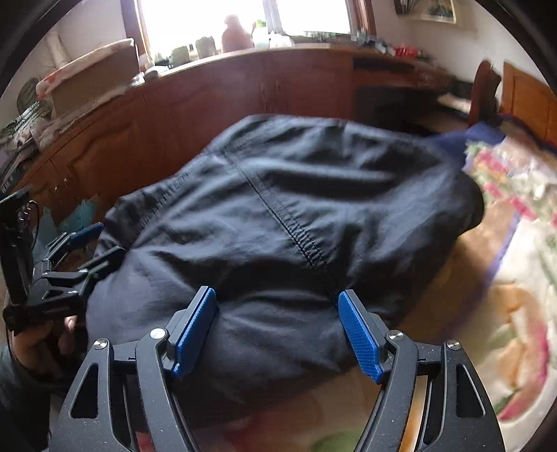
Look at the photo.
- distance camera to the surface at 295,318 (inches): 4
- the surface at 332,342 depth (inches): 4
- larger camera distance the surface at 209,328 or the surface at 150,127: surface at 150,127
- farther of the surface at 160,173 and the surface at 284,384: surface at 160,173
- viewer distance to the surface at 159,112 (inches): 24
